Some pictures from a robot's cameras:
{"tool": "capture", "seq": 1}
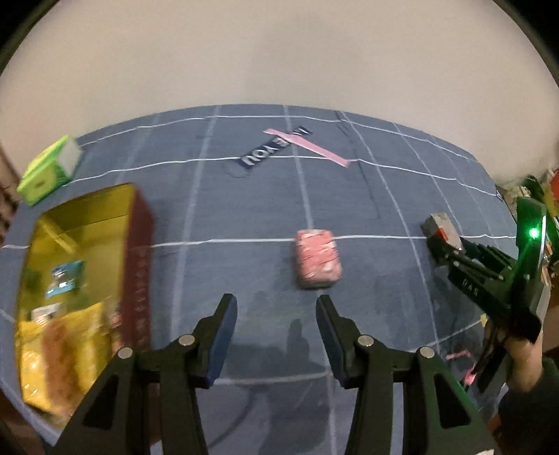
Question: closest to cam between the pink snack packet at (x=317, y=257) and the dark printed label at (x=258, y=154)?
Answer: pink snack packet

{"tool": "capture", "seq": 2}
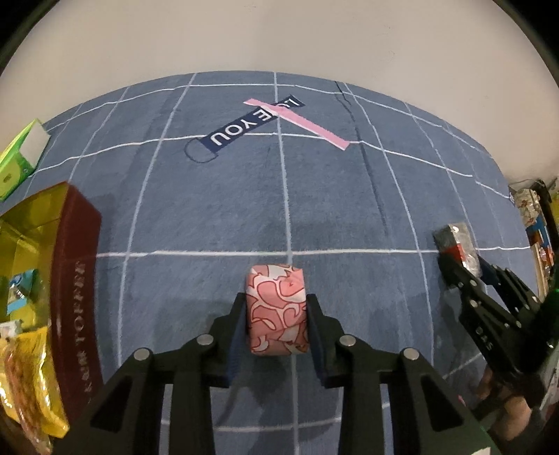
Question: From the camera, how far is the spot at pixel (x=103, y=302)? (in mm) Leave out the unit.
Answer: 120

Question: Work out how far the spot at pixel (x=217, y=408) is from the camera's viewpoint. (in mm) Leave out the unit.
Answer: 106

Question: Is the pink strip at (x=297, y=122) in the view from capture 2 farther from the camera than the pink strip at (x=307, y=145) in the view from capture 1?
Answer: no

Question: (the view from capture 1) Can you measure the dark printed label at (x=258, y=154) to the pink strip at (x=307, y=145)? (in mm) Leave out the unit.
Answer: 75

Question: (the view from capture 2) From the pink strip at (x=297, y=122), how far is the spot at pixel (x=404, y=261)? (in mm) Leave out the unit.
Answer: 181

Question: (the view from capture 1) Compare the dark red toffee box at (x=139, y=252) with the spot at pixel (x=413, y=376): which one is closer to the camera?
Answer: spot at pixel (x=413, y=376)

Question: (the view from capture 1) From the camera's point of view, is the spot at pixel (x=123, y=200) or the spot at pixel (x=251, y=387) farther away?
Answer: spot at pixel (x=123, y=200)

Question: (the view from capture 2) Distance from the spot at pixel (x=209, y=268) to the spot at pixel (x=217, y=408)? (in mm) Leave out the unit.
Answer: 98

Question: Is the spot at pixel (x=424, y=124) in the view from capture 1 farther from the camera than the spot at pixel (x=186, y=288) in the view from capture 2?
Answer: yes

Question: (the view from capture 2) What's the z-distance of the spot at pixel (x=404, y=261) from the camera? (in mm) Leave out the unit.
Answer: 162

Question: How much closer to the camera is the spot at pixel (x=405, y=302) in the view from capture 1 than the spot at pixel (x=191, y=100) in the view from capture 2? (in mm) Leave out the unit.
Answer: 36

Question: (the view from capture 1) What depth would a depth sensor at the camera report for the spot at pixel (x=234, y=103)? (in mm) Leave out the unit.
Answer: 349

